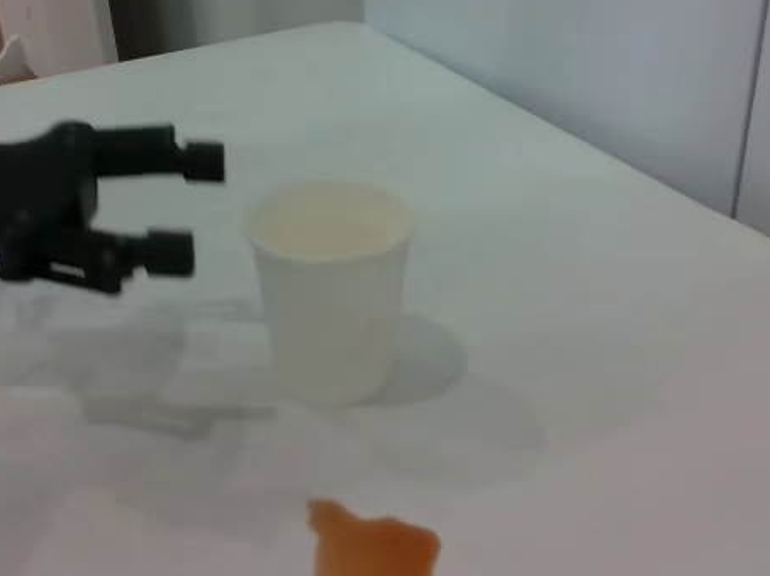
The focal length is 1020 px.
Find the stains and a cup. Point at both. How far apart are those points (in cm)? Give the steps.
Stains: at (375, 546), depth ≈ 38.0 cm
Cup: at (329, 290), depth ≈ 41.3 cm
Offset in the image plane ≈ 9.1 cm
Depth offset = 41.3 − 38.0 = 3.3 cm
Total distance = √(offset in the image plane² + depth offset²) = √(9.1² + 3.3²) = 9.7 cm
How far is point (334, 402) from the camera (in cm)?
44.9
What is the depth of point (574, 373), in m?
0.47
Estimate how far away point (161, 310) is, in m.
0.53
